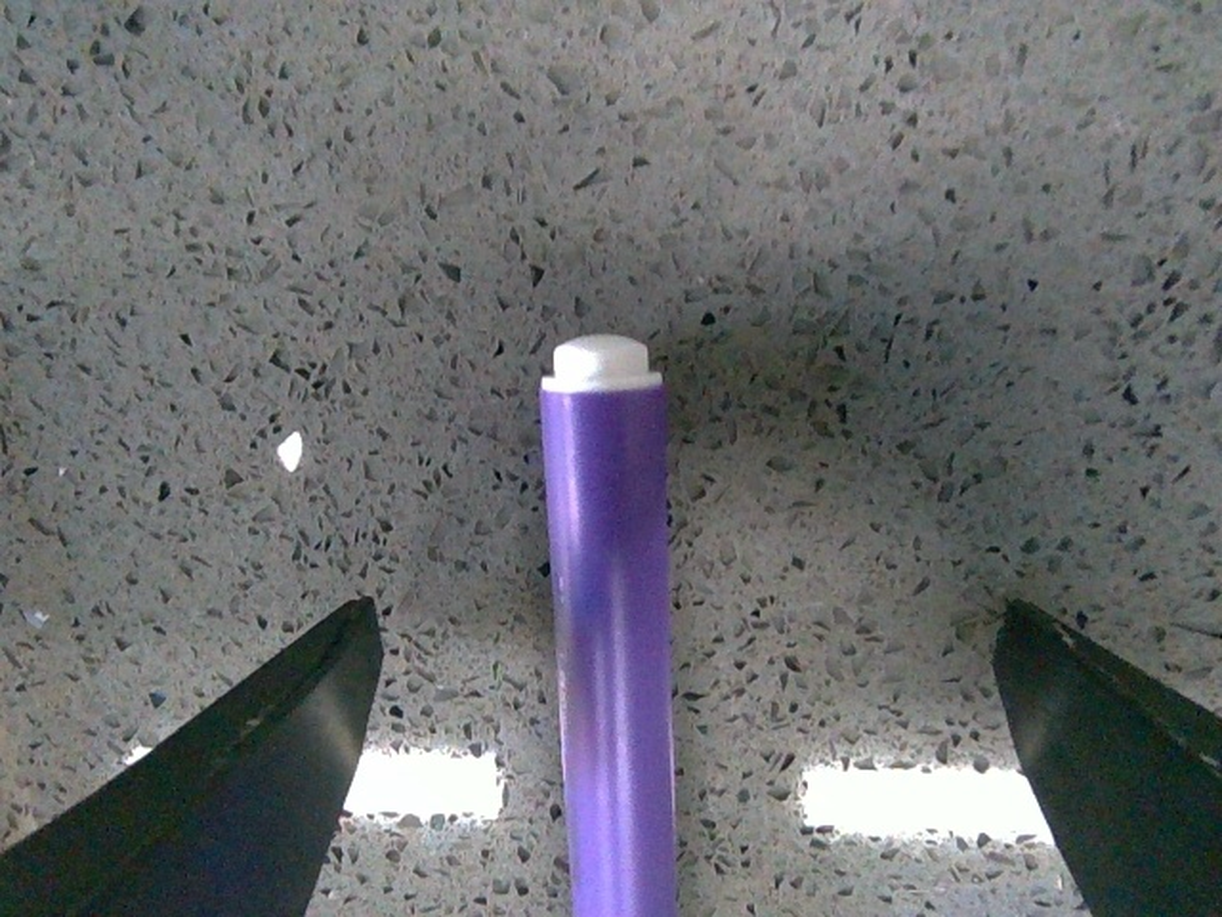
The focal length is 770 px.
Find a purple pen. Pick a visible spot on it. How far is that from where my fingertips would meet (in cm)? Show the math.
Where the fingertips would meet: pixel (677, 631), depth ≈ 10.2 cm
Purple pen: pixel (604, 402), depth ≈ 9.0 cm
Ahead = object depth − fingertip depth = 9.0 − 10.2 = -1.2 cm
Right of the fingertips ≈ -1.0 cm
Down from the fingertips ≈ -2.9 cm
Distance = √(ahead² + right² + down²) = √((-1.2)² + (-1.0)² + (-2.9)²) = 3.3 cm
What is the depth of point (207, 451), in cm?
10.7
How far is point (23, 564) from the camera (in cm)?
11.3
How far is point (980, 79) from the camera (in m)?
0.091
